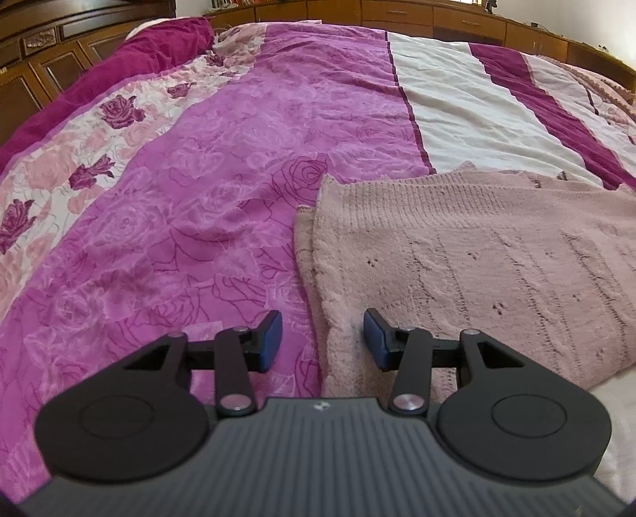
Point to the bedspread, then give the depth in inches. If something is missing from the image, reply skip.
(199, 199), 11.0 in
